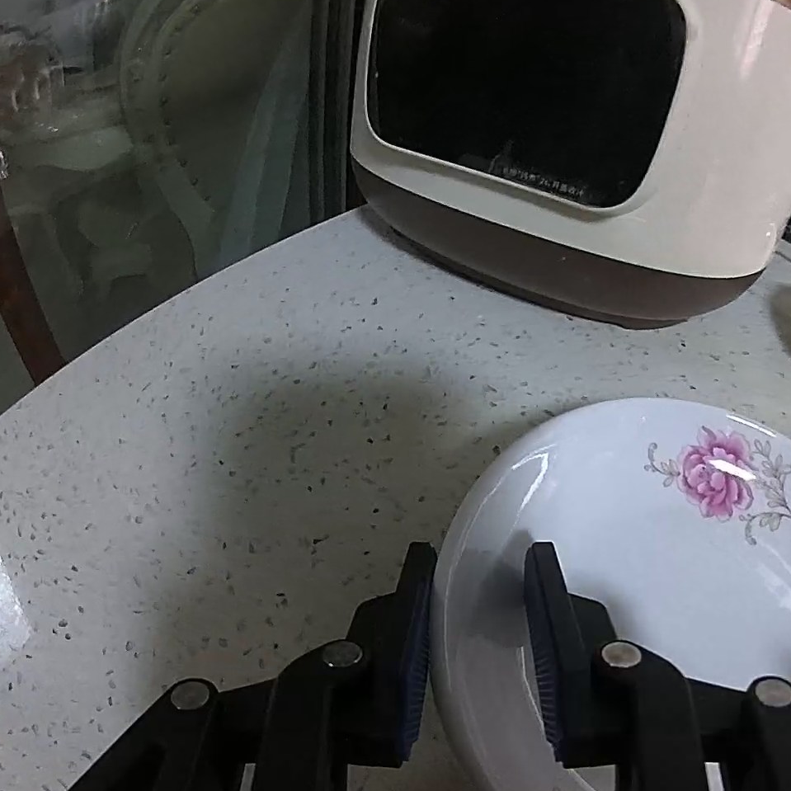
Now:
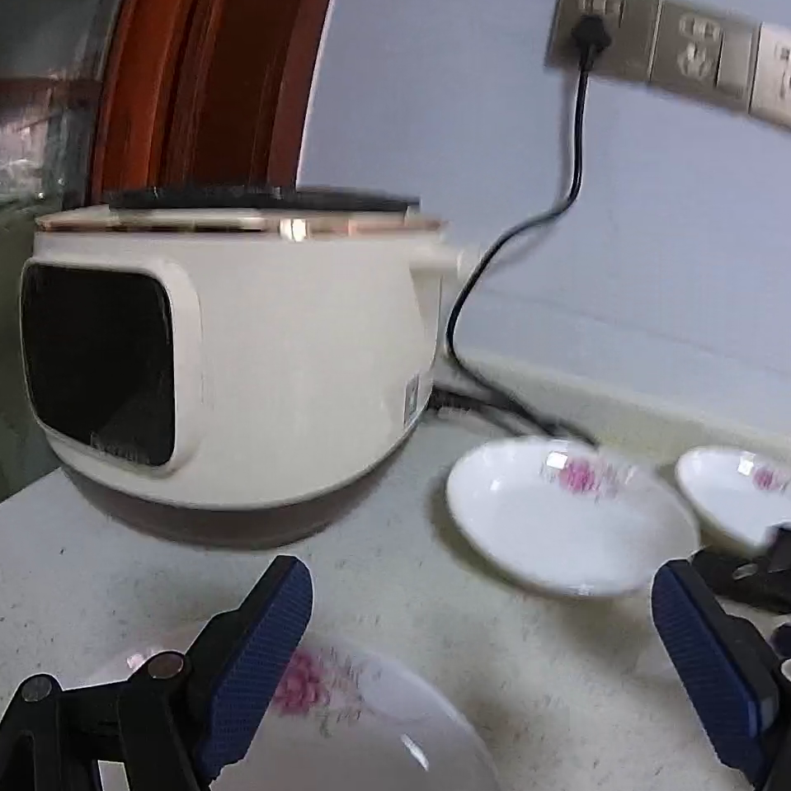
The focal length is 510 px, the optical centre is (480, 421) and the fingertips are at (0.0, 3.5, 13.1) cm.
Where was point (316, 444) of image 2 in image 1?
[758, 224]
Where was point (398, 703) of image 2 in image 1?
out of view
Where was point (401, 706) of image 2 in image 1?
out of view
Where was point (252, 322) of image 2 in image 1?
[749, 74]
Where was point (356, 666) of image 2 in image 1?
[786, 466]
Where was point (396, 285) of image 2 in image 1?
out of view
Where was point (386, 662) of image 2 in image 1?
out of view
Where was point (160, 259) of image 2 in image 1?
out of view
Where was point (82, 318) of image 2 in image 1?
[509, 18]
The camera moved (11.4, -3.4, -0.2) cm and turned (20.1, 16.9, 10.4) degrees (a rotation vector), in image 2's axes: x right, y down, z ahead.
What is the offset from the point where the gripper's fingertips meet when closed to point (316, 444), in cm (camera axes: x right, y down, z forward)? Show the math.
Same point in image 1: (758, 224)
Lens distortion: too large to triangulate
Depth ≈ 21.7 cm
Right of the camera ≈ -7.3 cm
Down from the camera ≈ 1.0 cm
Offset = (right, down, depth) − fingertips = (-7.3, 1.0, 21.7) − (0.0, 3.5, 13.1) = (-7.3, -2.5, 8.6) cm
Between the fingers? no
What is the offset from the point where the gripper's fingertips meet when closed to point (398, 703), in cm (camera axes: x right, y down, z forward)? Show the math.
Same point in image 1: out of view, so can't triangulate
Depth ≈ 16.0 cm
Right of the camera ≈ -2.9 cm
Down from the camera ≈ 10.1 cm
Offset = (right, down, depth) − fingertips = (-2.9, 10.1, 16.0) − (0.0, 3.5, 13.1) = (-2.9, 6.6, 2.9) cm
Between the fingers? no
